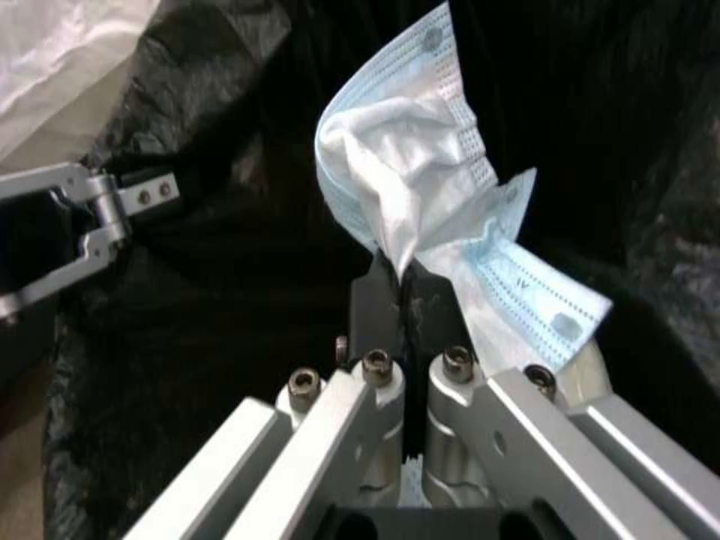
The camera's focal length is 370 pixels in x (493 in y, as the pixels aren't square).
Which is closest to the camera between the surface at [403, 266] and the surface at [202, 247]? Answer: The surface at [403, 266]
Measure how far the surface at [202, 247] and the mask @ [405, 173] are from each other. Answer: 13.6 cm
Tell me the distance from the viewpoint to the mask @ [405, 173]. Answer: 13.8 cm
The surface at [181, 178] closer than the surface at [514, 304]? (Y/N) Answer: N
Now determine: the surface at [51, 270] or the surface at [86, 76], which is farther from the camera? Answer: The surface at [86, 76]
